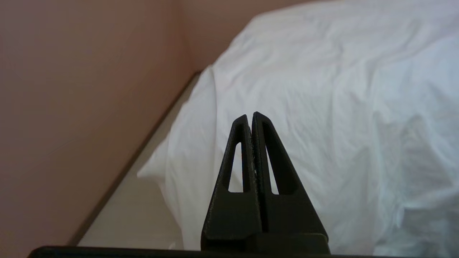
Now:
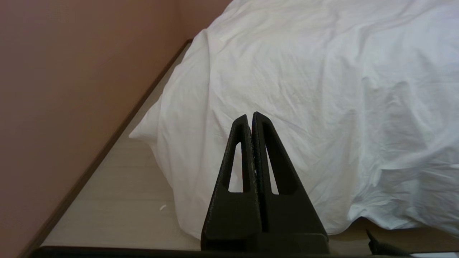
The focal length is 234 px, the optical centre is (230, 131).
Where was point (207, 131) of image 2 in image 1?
[215, 171]
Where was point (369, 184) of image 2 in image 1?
[392, 225]
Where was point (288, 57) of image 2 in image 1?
[295, 94]
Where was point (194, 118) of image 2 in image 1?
[201, 157]
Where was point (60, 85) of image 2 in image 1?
[72, 123]
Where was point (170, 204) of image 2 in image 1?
[178, 242]
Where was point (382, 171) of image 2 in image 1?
[405, 210]
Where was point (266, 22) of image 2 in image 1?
[271, 58]
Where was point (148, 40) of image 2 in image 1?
[157, 74]
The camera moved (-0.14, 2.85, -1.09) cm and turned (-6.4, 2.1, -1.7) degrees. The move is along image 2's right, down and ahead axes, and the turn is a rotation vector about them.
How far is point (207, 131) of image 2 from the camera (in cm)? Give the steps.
Match in image 1: (215, 171)
Lens distortion: small
With the camera's turn undone = (215, 171) rotated by (6.4, -2.1, 1.7) degrees = (206, 144)
Disparity in y = 144 − 131 = 13 px
Pixels from centre = 144 − 131 = 13 px
Depth = (focal length × move down − pixels from centre × move ahead) ÷ disparity = (234 × 2.85 − 13 × (-1.09)) ÷ 13 = (666.9 − (-14.17)) ÷ 13 = 681.07 ÷ 13 = 52.4 cm
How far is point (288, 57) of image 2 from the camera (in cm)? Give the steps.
Match in image 1: (295, 94)
Lens distortion: small
With the camera's turn undone = (295, 94) rotated by (6.4, -2.1, 1.7) degrees = (289, 69)
Disparity in y = 69 − 57 = 12 px
Pixels from centre = 69 − 131 = -62 px
Depth = (focal length × move down − pixels from centre × move ahead) ÷ disparity = (234 × 2.85 − (-62) × (-1.09)) ÷ 12 = (666.9 − 67.58) ÷ 12 = 599.32 ÷ 12 = 49.9 cm
